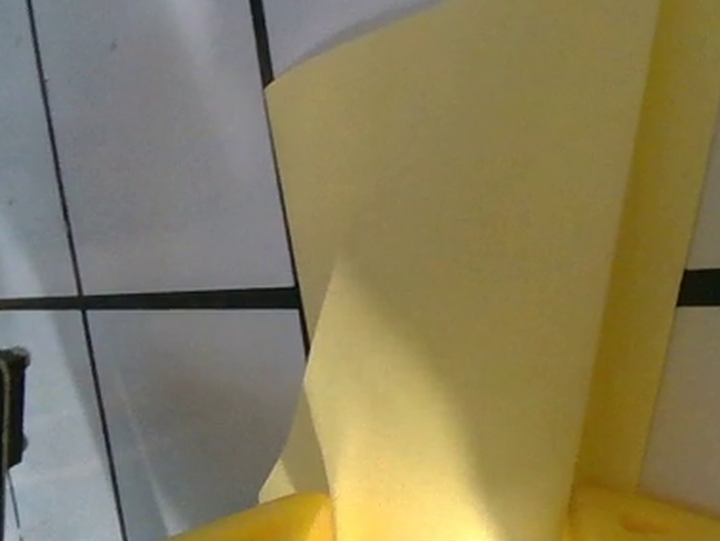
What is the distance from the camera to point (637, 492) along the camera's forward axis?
0.283 ft

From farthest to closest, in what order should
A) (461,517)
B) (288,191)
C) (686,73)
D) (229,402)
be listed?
(229,402), (288,191), (461,517), (686,73)

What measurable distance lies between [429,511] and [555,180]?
0.163 feet

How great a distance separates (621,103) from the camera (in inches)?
3.03

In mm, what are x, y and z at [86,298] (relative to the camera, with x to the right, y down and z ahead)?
(-71, 7, 203)

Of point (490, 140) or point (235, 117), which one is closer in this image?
point (490, 140)

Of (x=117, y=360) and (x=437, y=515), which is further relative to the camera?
(x=117, y=360)

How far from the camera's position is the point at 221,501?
166 mm

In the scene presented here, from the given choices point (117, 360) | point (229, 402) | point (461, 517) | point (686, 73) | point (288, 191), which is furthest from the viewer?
point (117, 360)

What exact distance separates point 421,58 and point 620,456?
5.6cm

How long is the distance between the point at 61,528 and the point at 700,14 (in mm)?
247

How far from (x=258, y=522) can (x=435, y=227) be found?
0.138 feet

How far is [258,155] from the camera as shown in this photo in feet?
0.438

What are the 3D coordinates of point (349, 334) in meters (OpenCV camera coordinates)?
(-0.001, 0.010, 0.115)

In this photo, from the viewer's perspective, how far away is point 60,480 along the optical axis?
9.65 inches

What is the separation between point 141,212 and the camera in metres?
0.171

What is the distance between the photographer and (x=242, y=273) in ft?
0.472

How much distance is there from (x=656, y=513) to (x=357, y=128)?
0.065 metres

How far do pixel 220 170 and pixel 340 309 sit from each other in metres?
0.043

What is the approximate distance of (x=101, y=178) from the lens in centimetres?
18.4

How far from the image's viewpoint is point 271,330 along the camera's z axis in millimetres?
140

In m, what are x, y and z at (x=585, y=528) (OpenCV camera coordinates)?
(0.024, 0.027, 0.077)
